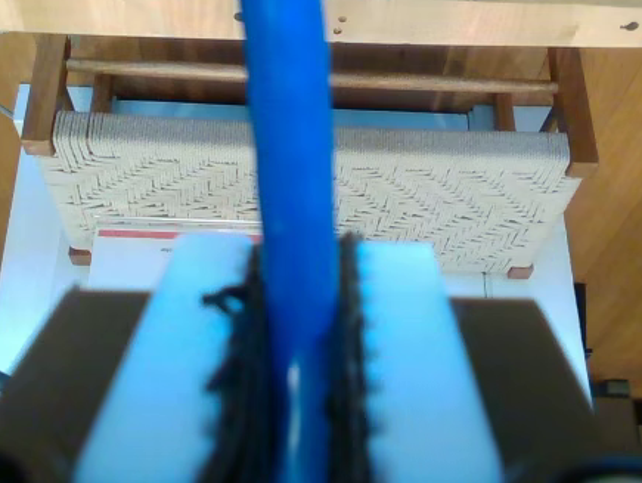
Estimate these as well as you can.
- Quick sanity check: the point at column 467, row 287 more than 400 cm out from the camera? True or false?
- False
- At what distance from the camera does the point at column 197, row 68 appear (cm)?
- 145 cm.
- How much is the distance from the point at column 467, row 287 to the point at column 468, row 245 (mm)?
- About 140 mm, straight-line.
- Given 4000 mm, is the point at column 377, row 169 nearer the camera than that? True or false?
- True
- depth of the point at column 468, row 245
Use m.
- Around 1.69 m.
